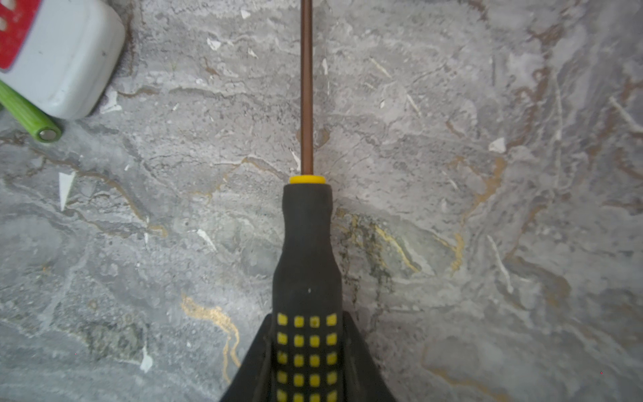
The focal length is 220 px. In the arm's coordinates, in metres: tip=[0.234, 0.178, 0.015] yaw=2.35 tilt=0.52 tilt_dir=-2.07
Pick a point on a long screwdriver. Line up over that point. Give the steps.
Long screwdriver: pixel (305, 243)
Going straight down, the gripper lands at: (305, 318)
Error right in the picture ≈ 0.005 m
Error up in the picture ≈ 0.036 m
Picture right, in the arm's axes = (cos(yaw), sin(yaw)) = (cos(2.35), sin(2.35)) = (-0.703, 0.711)
Picture up, in the arm's axes = (-sin(yaw), cos(yaw)) = (-0.711, -0.703)
Move = error right × picture right + error up × picture up = 0.005 × (-0.703, 0.711) + 0.036 × (-0.711, -0.703) = (-0.029, -0.022) m
Goal = tip + move = (0.234, 0.178) + (-0.029, -0.022) = (0.205, 0.156) m
Length of the move = √((-0.029)² + (-0.022)²) = 0.036 m
Already lined up (within 0.02 m)? 0.036 ≥ 0.02, so no
